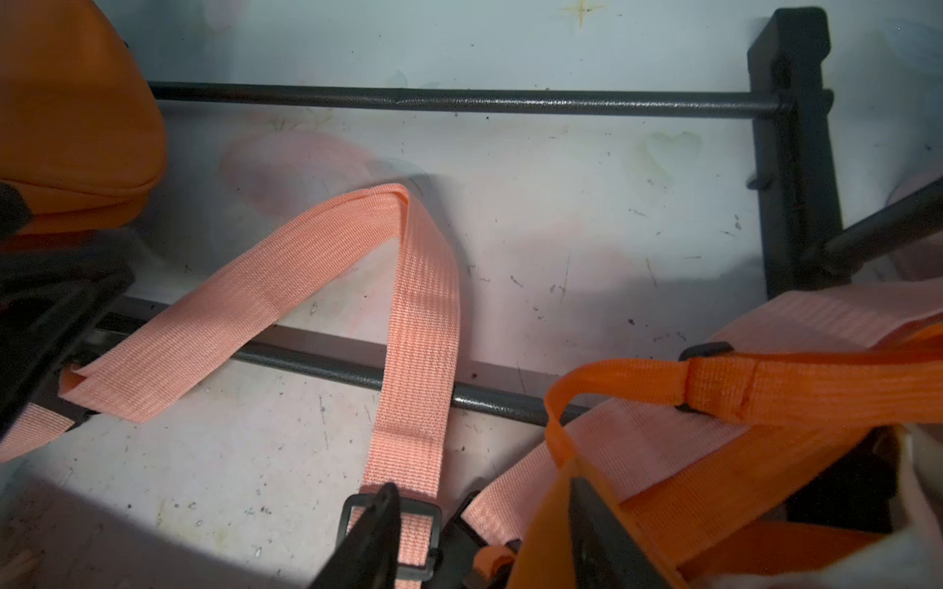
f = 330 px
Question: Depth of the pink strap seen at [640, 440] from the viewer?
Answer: About 0.137 m.

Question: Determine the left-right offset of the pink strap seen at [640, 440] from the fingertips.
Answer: Roughly 0.067 m right for the pink strap seen at [640, 440].

